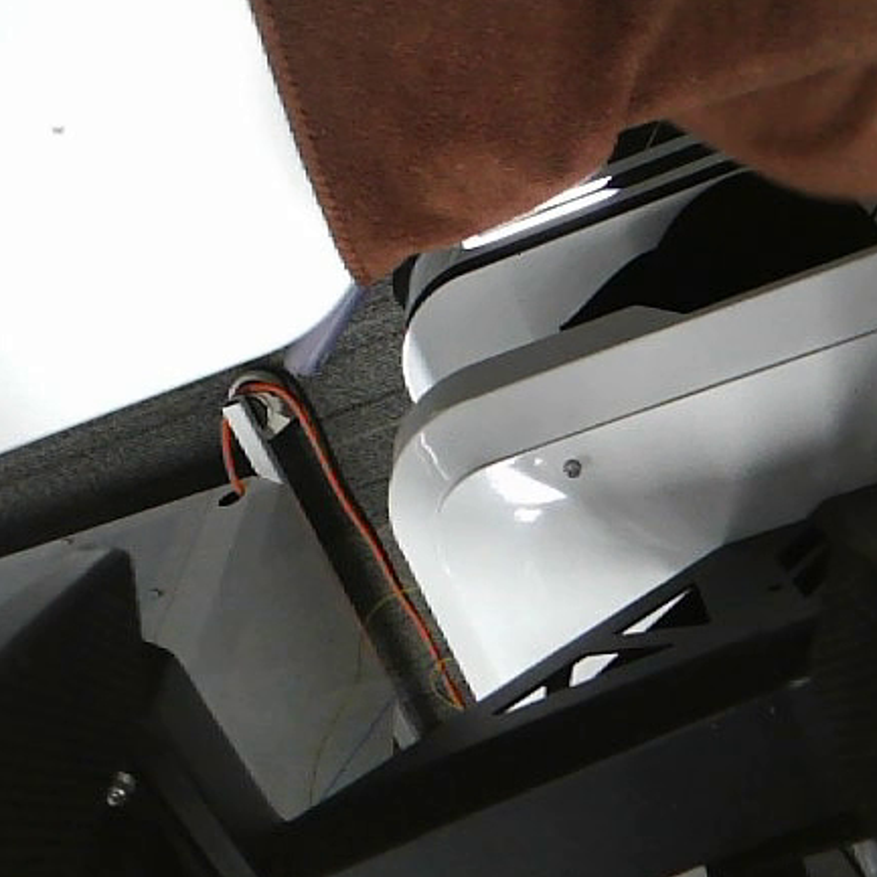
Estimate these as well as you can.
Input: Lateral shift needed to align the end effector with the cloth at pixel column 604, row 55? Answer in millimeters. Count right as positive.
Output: 32
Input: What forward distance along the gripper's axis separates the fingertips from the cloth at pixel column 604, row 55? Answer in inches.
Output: 5.6
